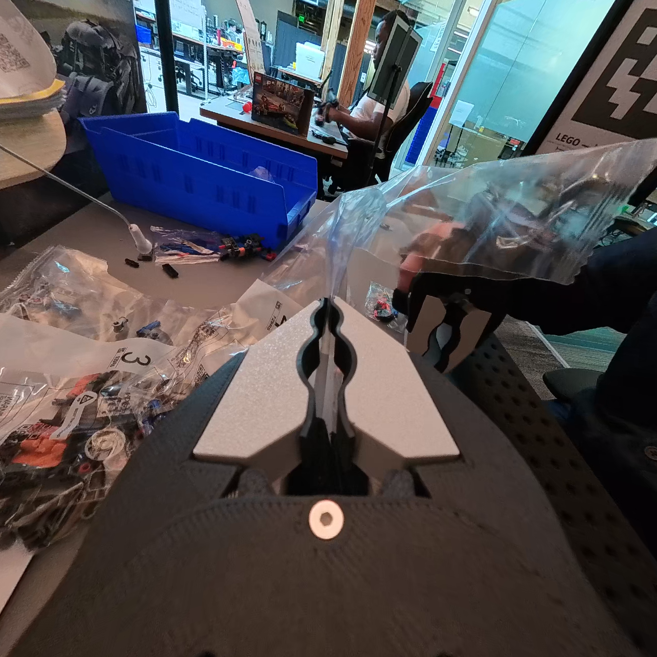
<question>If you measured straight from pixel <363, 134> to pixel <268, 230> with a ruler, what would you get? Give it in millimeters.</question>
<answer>1742 millimetres</answer>
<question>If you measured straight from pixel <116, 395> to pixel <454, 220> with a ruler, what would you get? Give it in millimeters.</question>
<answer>277 millimetres</answer>
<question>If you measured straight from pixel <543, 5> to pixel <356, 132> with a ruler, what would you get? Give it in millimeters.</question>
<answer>2863 millimetres</answer>
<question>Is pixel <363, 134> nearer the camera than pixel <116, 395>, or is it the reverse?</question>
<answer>pixel <116, 395></answer>
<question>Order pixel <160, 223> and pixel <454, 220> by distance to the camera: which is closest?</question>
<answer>pixel <454, 220></answer>
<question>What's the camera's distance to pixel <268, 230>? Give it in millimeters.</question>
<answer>412 millimetres</answer>
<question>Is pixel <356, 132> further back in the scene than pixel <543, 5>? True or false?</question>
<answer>false</answer>
